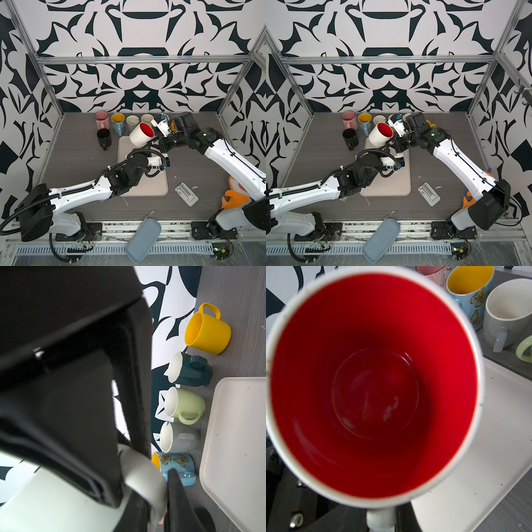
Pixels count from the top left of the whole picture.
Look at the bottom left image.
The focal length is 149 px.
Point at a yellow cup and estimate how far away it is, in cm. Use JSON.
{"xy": [208, 331], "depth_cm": 36.6}
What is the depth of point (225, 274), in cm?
46.4
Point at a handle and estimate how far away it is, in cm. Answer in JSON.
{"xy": [145, 480], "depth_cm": 7.4}
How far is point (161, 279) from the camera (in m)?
0.610
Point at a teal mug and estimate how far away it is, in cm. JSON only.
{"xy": [189, 374], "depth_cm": 40.1}
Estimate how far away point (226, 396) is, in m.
0.372
